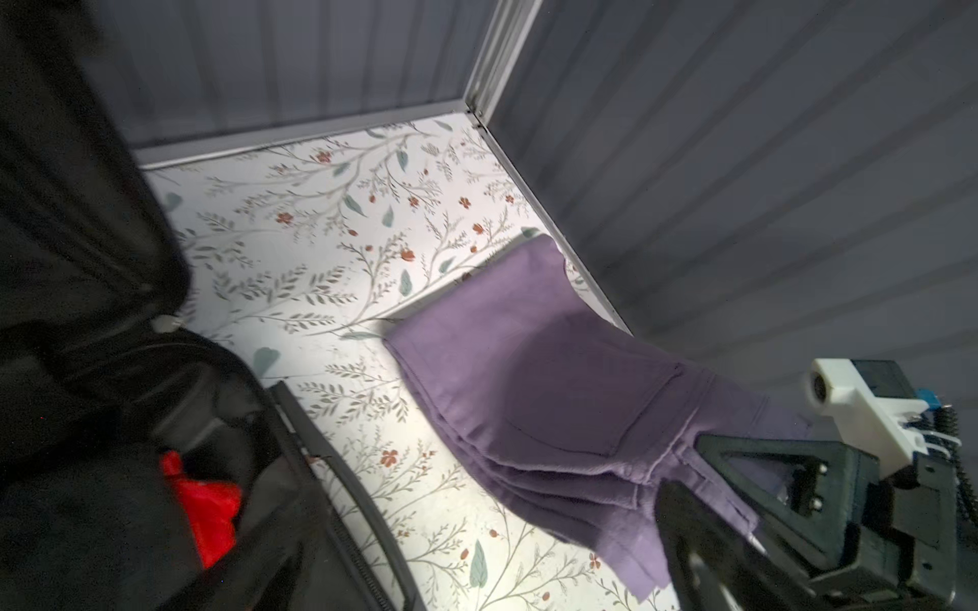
is the robot hand on the right or left of the cloth @ (x=568, y=414) in this shot?
Left.
For lining up with the luggage, which lateral direction is correct for the gripper?
Left.
Judging by depth from the camera, is the luggage closer or farther than the cloth @ (x=568, y=414)?
Closer.
